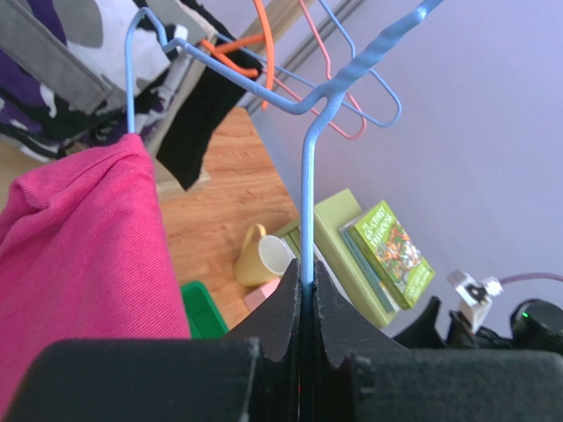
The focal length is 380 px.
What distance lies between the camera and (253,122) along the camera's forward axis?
1.129 m

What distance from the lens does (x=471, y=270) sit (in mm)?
806

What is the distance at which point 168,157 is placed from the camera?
60.3 cm

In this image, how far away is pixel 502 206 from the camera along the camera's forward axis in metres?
0.749

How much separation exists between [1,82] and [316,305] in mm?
465

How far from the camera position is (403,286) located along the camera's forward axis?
72.8 cm

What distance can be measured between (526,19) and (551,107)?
171 mm

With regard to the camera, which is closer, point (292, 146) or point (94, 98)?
point (94, 98)

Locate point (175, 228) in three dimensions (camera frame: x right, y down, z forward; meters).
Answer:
(-0.201, 0.035, 0.746)

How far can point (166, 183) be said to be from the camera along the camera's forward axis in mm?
719

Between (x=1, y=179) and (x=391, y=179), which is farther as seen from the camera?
(x=391, y=179)

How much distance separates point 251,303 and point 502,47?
0.701 meters

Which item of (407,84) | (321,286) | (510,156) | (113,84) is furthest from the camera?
(407,84)

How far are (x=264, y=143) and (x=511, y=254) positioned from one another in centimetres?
69.8

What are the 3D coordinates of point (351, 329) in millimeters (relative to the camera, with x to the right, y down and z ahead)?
(15, 25, 79)

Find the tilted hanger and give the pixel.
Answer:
(308, 203)

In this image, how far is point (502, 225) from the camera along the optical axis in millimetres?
754

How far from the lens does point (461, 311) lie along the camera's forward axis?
1.588 feet
